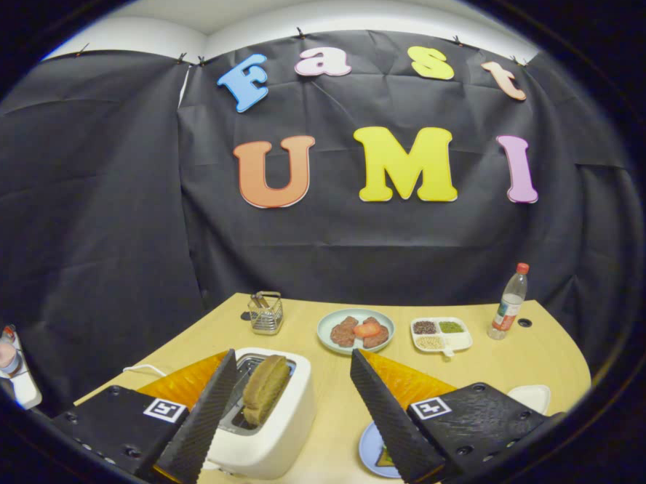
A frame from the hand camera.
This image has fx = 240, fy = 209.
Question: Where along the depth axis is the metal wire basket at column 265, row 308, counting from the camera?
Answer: 563 mm.

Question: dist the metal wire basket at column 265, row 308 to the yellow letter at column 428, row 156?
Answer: 769 mm.

